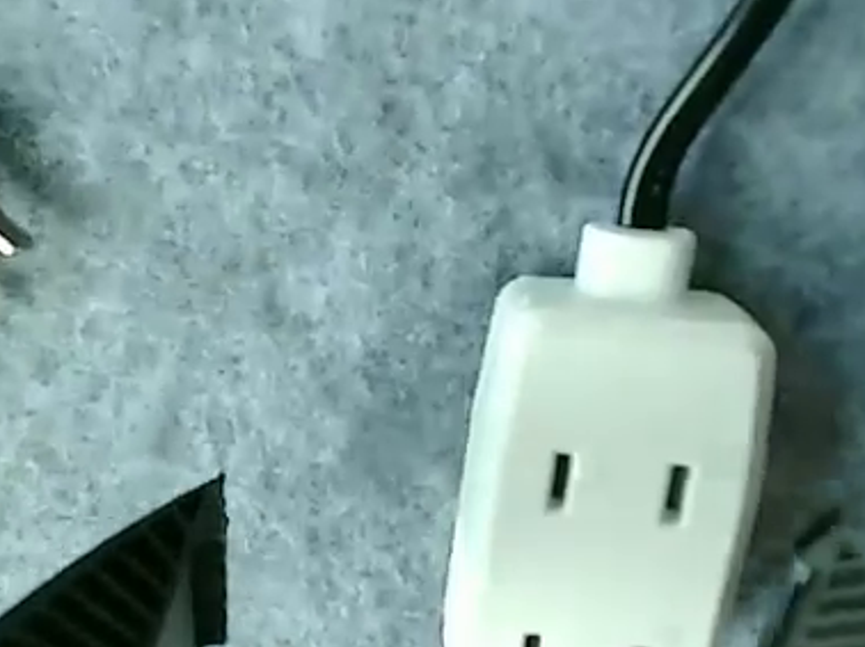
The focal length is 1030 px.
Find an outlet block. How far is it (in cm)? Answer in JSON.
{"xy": [602, 485], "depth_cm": 10.7}
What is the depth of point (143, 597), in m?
0.108
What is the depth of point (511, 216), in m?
0.117
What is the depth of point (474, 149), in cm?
11.6
